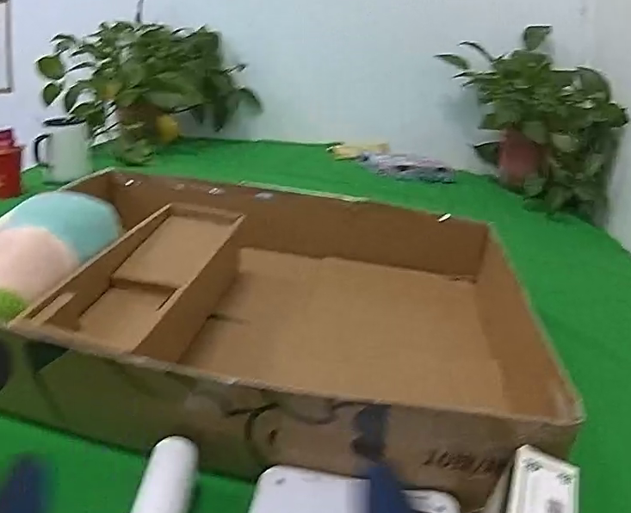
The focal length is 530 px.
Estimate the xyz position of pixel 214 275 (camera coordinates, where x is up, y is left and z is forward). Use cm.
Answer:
(-1.5, 8.1, 41.9)

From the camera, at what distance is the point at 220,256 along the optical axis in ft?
1.417

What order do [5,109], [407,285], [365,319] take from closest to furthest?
[365,319] → [407,285] → [5,109]

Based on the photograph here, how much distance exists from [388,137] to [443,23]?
13.14 inches

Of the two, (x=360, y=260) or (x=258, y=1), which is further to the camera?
(x=258, y=1)

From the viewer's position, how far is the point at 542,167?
1.050m

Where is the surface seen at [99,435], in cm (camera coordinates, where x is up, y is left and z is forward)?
(-10.4, 12.4, 27.5)

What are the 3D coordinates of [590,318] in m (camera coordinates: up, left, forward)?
(-0.061, -0.331, 0.564)

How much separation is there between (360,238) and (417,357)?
0.623ft

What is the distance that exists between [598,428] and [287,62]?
1.151m

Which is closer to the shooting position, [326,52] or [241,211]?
[241,211]

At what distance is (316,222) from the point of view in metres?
0.576

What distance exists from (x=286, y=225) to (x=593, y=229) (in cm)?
73.0

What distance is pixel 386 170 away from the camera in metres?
1.077

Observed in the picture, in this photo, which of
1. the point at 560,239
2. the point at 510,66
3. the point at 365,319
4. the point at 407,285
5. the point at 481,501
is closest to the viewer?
the point at 481,501

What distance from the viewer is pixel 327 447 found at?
25.5cm

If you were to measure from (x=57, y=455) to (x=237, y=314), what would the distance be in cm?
21.0

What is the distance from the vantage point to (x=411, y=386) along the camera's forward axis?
14.82 inches

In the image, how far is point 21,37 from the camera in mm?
1329

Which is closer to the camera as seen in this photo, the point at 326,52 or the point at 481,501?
the point at 481,501

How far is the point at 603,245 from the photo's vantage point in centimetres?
87.8

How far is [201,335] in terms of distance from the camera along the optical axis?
0.408 m

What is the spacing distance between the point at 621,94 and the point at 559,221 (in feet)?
1.093
